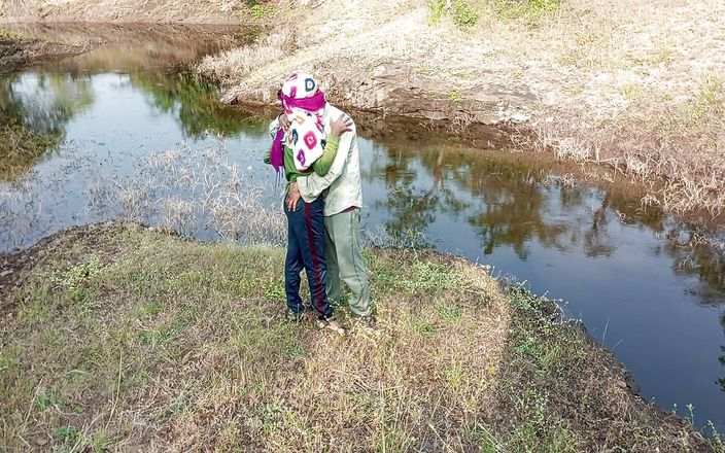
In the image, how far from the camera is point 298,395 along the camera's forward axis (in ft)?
11.2

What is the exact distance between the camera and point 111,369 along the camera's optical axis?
3619mm

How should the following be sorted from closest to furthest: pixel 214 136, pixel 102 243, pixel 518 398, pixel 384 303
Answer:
pixel 518 398 → pixel 384 303 → pixel 102 243 → pixel 214 136

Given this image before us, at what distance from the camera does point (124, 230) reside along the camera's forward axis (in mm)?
6680

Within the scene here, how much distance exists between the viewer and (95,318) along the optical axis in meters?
4.30

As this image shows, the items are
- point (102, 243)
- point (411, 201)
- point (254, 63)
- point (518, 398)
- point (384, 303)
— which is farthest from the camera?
point (254, 63)

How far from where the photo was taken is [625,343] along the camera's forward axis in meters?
5.12

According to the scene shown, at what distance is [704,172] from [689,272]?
8.63ft

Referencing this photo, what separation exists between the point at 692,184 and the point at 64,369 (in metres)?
8.27

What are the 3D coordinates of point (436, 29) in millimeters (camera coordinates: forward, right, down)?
(14695, 2060, -5519)

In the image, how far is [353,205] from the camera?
3.62 m

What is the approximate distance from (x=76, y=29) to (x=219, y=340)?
29544 millimetres

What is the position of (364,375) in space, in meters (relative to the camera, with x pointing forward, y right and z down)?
(3.60, 0.01, 1.02)

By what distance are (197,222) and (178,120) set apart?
589 centimetres

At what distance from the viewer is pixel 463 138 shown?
10.9 metres

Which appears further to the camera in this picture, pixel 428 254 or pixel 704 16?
pixel 704 16

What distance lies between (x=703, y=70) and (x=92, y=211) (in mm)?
11326

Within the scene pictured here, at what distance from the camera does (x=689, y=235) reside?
711 centimetres

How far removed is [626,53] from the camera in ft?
38.2

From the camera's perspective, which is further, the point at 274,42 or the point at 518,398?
the point at 274,42

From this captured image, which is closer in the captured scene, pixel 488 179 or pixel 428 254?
pixel 428 254

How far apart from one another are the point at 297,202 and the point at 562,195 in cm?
606

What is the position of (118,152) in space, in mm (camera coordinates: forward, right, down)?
(10203, -4732, -1431)
